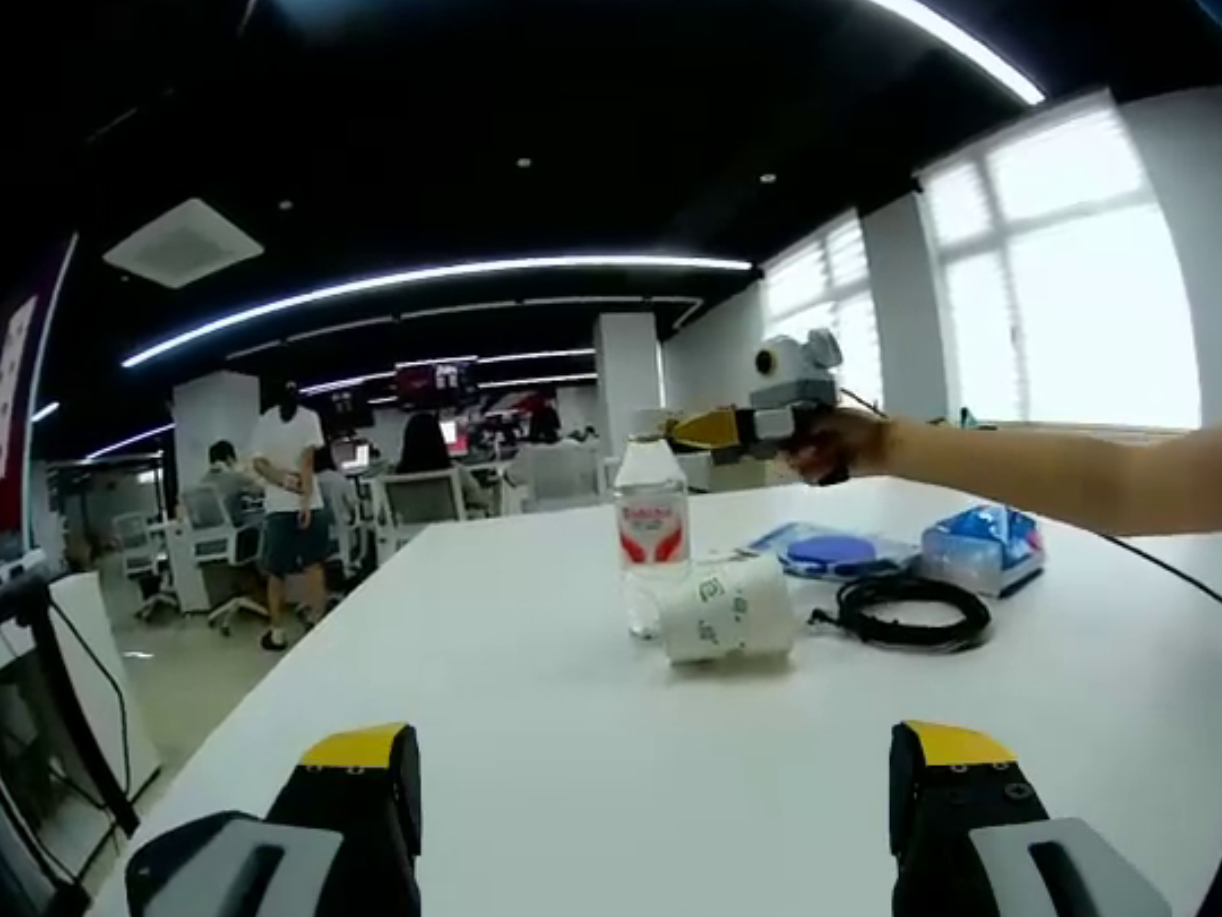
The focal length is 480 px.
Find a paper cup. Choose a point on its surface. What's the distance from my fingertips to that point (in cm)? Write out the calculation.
Where the fingertips would meet: pixel (663, 684), depth ≈ 12.4 cm
Paper cup: pixel (732, 610), depth ≈ 31.1 cm
Forward = object depth − fingertip depth = 31.1 − 12.4 = 18.7 cm
Right of the fingertips ≈ 4.2 cm
Down from the fingertips ≈ 2.3 cm
Distance = √(forward² + right² + down²) = √(18.7² + 4.2² + 2.3²) = 19.3 cm
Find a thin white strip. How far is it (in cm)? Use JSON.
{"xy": [374, 281], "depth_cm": 361.1}
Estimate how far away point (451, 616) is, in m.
0.43
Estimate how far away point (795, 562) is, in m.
0.52
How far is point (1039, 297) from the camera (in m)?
2.02
